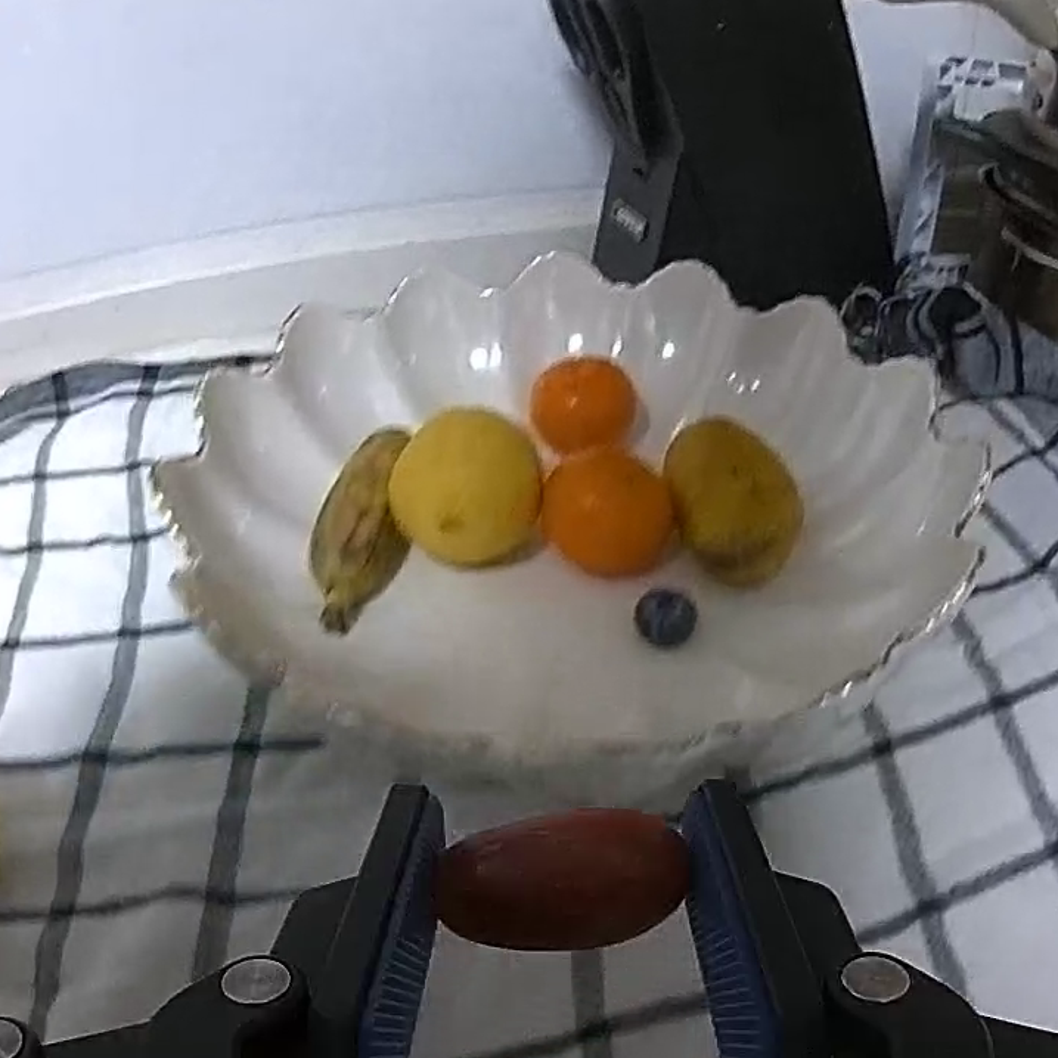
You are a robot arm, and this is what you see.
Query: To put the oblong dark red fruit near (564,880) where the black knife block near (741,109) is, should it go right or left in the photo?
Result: right
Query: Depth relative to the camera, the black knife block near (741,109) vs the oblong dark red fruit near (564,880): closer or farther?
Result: farther
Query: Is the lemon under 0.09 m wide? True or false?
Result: true
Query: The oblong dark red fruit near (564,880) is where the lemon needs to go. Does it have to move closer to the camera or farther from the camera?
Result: closer
